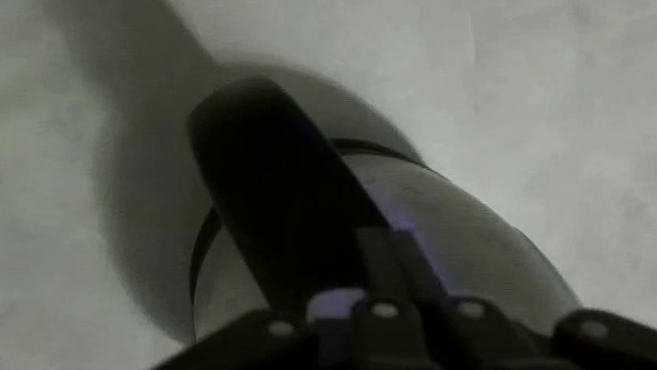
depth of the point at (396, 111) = 0.402 m
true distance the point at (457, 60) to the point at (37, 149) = 0.223 m
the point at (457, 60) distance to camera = 0.402 m
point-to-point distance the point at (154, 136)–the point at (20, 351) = 0.139 m
